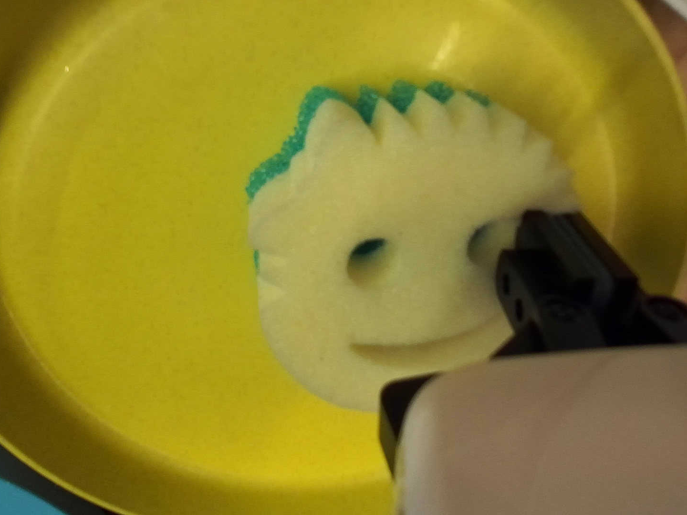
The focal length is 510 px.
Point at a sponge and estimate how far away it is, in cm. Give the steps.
Position in the image: (396, 200)
Edges: (309, 390), (467, 93)
Size in pixels = √((467 − 309)² + (390 − 93)²) = 336 px
True size ≈ 10.0 cm
Depth = focal length × true size ÷ size in pixels = 510 × 10.0 ÷ 336 = 15.2 cm
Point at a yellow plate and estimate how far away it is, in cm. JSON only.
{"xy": [110, 247], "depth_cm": 17.1}
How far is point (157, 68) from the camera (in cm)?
14.6
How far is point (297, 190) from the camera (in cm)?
13.5
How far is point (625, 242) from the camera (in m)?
0.19
